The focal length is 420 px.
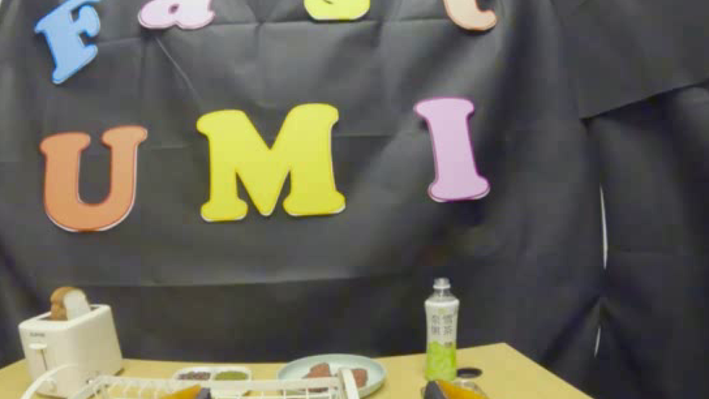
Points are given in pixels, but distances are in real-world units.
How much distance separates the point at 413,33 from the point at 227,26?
50.1 cm

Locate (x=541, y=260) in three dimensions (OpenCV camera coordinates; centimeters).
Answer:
(47.7, 16.7, 98.2)

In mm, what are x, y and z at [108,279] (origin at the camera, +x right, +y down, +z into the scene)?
(-585, 213, 864)

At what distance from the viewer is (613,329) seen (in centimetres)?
89.8

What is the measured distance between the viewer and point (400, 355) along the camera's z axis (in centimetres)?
93.0

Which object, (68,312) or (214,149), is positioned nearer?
(68,312)

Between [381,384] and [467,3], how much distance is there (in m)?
1.167

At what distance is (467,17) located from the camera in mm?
1092

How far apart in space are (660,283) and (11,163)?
1666mm

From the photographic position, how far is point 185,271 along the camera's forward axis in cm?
90.2

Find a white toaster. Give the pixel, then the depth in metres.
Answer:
(69, 343), 0.527 metres

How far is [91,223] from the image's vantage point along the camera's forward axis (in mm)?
876

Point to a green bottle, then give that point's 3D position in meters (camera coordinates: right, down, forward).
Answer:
[441, 331], at (0.150, 0.253, 0.667)

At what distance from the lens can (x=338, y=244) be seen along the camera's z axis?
95.8 centimetres

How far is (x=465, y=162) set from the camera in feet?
3.324

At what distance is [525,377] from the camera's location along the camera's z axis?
2.016 feet

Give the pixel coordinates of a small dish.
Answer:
(213, 376)

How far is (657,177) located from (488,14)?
0.711m

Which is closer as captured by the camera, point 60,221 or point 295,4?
point 60,221

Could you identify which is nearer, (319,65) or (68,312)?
(68,312)
